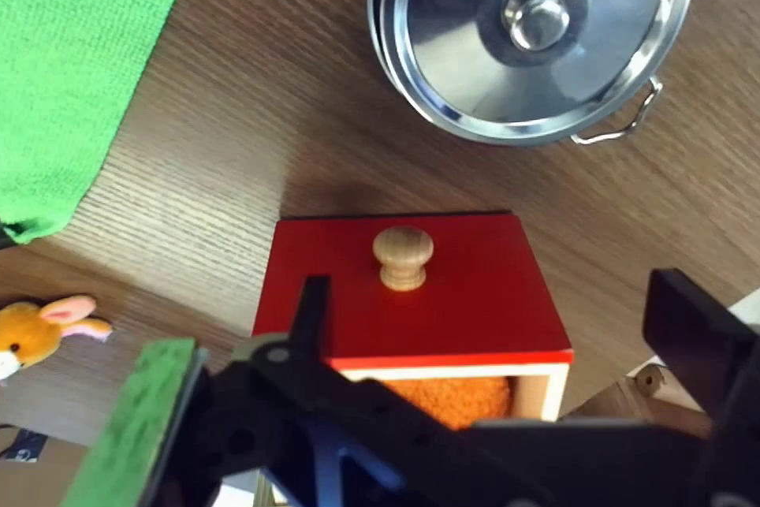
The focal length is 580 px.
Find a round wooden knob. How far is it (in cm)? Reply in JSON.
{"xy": [404, 245], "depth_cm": 22.5}
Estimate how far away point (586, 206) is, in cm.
27.9
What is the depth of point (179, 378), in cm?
10.3
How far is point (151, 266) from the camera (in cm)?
29.7
